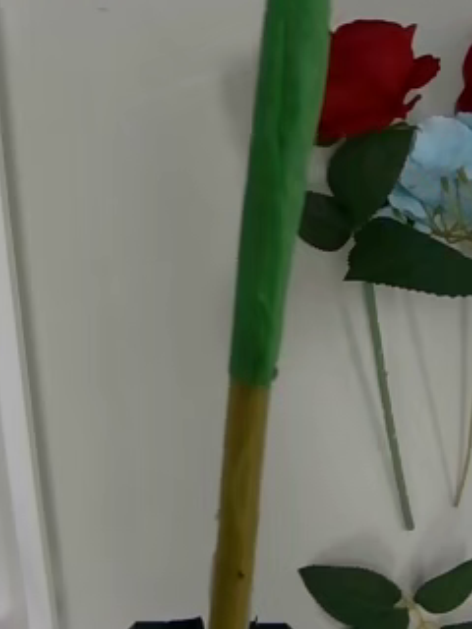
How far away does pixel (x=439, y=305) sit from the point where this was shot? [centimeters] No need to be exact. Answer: 53cm
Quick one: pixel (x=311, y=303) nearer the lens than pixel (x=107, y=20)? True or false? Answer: false
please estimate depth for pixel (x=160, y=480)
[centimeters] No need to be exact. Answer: 47cm
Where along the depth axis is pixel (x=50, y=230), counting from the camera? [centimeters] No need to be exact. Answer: 41cm
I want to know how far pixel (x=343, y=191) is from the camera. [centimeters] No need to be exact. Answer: 46cm
